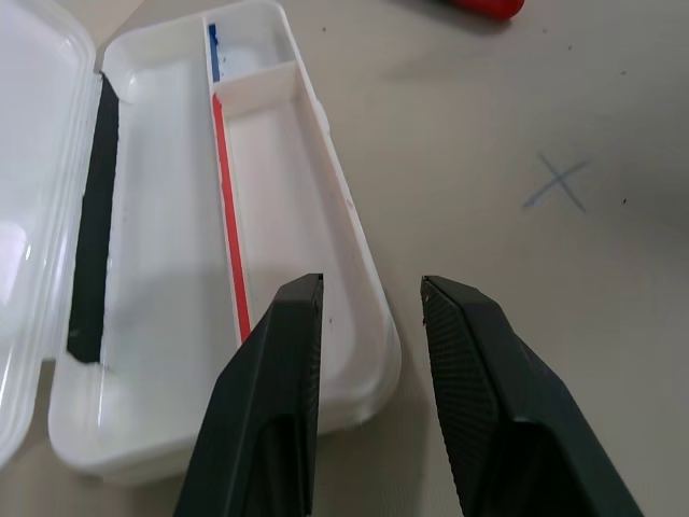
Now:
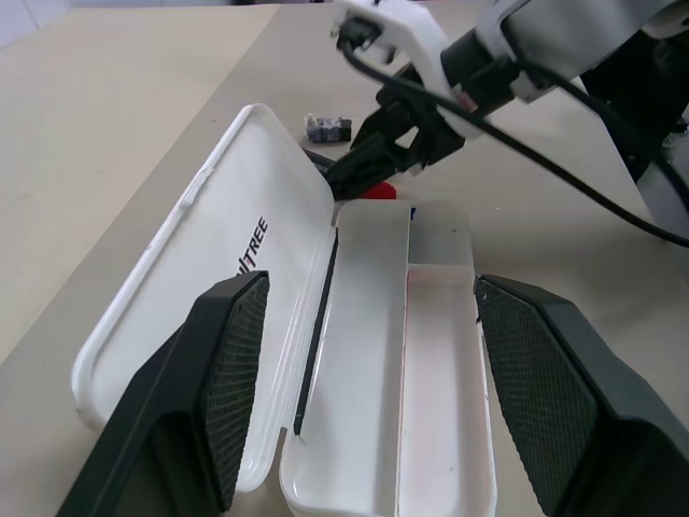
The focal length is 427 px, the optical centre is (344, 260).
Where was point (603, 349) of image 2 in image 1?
on the gripper
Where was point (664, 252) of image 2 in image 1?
out of view
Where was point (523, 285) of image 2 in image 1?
on the gripper
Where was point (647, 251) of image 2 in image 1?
out of view
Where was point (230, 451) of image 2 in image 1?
on the gripper
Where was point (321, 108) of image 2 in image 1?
out of view
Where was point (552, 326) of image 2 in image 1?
on the gripper
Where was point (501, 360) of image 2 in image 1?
on the gripper
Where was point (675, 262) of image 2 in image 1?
out of view
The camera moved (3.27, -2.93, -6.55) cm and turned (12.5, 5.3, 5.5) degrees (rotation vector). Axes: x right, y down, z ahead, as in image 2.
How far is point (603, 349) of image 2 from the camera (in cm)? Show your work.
Same point in image 1: it moves with the camera, so can't triangulate
Depth by eye ~ 6.5 cm
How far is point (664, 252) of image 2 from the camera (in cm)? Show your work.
Same point in image 1: out of view, so can't triangulate
Depth by eye ~ 24.8 cm
